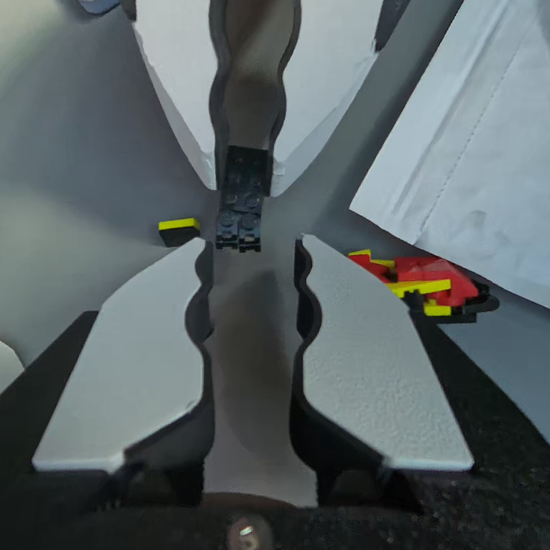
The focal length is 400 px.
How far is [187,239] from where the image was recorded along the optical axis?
173 millimetres

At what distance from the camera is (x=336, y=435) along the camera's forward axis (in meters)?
0.068

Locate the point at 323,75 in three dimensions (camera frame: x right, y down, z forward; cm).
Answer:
(1.4, -5.8, 11.4)

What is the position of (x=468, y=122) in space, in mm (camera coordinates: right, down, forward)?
(70, -57, 149)

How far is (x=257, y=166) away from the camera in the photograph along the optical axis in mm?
145

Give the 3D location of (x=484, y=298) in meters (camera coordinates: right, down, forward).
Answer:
(0.068, 0.008, 0.135)

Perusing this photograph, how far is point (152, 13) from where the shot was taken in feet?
0.350

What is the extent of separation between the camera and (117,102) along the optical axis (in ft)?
0.638

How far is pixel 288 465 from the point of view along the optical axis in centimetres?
15.0

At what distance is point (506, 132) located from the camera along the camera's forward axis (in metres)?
0.146

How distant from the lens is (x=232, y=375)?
160mm

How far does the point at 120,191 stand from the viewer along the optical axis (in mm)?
185
